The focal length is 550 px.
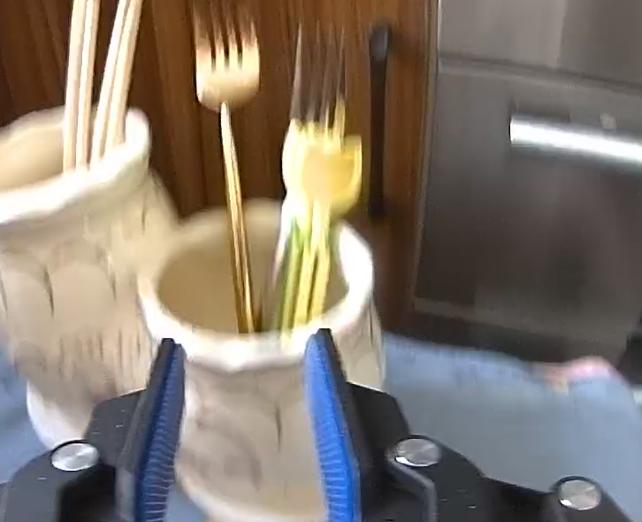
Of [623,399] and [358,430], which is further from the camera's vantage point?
[623,399]

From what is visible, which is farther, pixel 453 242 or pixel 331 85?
pixel 453 242

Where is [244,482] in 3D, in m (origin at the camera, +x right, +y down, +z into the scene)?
(-0.026, 0.081, 0.185)

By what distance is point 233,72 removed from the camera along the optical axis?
8.12 inches

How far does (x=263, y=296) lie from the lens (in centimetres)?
21.5

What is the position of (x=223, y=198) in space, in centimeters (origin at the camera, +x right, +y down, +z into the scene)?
(-8.5, -5.4, 46.6)

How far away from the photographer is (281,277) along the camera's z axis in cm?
20.5

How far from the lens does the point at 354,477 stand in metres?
0.079

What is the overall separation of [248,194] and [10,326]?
293 millimetres

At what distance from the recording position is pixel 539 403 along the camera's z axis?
0.884 ft

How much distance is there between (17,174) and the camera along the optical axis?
0.203 metres

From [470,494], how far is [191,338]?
104 millimetres

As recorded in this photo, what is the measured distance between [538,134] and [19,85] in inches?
18.55

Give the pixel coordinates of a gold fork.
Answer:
(229, 130)

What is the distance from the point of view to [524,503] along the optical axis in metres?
0.078

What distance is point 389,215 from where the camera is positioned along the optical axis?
1.390ft

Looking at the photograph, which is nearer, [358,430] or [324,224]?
[358,430]

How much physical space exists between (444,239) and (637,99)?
184mm
